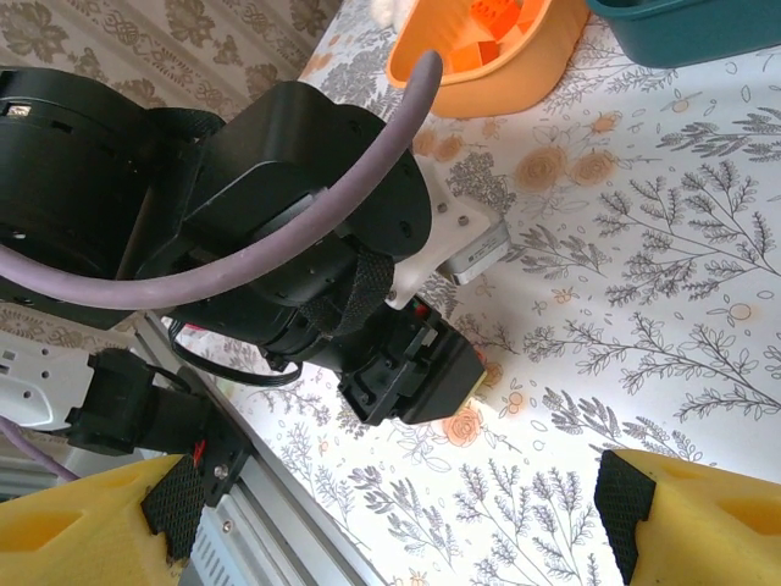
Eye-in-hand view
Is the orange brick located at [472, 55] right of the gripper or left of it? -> Right.
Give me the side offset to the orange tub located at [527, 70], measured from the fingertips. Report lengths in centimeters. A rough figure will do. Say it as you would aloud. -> Right ten centimetres.
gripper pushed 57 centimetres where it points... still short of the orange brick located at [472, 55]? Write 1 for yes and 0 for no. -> 0
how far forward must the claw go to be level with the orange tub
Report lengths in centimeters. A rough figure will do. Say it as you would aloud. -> Thirty-two centimetres.
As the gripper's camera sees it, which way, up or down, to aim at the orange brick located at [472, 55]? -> Up.
